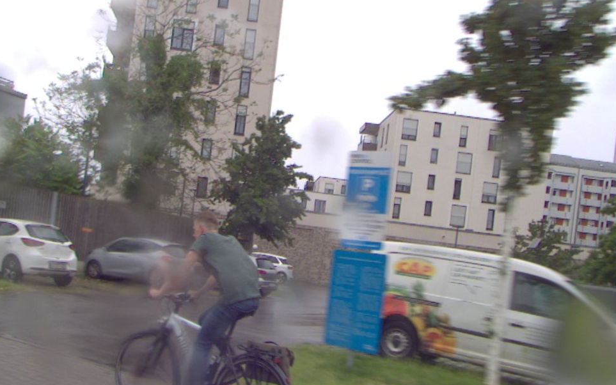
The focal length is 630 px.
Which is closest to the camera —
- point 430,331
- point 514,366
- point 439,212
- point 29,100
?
point 514,366

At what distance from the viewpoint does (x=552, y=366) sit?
854 centimetres

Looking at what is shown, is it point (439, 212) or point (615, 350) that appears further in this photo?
point (439, 212)

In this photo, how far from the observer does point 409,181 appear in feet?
237

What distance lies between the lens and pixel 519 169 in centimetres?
687

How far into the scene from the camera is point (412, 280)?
9.69 meters

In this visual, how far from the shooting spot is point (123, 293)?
1593cm

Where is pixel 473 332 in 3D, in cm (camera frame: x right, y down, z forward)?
(233, 193, 904)

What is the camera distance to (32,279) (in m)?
16.6

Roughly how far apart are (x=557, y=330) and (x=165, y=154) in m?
20.3

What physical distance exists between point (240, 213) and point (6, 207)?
28.4ft

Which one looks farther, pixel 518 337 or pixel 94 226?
pixel 94 226

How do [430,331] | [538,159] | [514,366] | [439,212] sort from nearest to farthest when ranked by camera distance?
1. [538,159]
2. [514,366]
3. [430,331]
4. [439,212]

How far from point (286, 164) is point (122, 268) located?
9121mm

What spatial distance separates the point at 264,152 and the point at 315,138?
1777 centimetres

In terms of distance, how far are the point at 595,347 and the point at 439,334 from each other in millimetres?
2014

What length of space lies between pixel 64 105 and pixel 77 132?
3982mm

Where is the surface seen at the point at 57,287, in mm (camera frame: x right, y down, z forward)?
(-6257, 2265, 15105)

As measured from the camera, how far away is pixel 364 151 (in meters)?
80.8

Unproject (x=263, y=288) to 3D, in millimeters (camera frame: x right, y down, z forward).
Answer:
(-327, 665, 4491)

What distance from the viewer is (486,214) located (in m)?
72.8

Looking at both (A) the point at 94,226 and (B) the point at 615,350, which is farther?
(A) the point at 94,226

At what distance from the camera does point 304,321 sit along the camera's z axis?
26.2 ft
